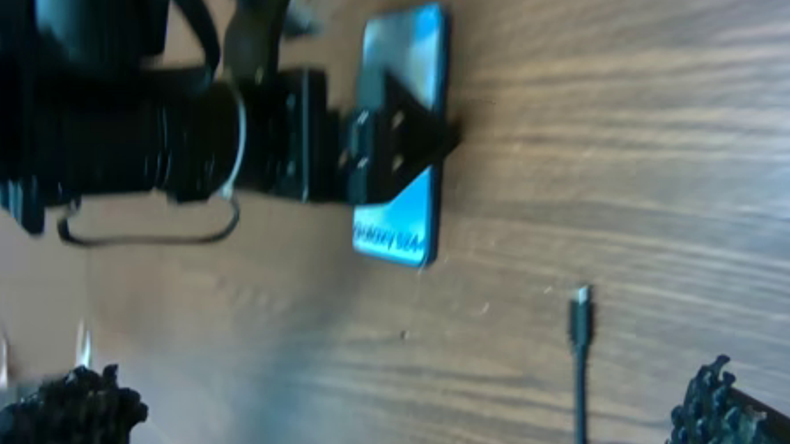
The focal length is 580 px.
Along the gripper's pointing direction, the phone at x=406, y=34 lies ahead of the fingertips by 0.30 m.
